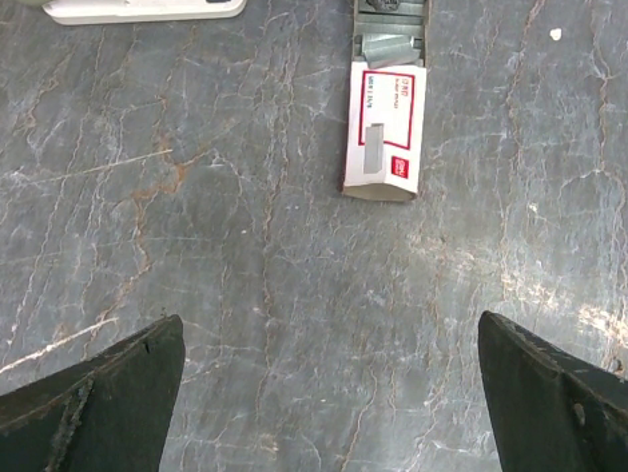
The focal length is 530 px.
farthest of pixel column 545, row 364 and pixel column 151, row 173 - pixel column 151, row 173
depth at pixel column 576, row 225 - 265 millimeters
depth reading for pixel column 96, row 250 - 267 millimeters
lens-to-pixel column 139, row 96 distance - 281 millimeters
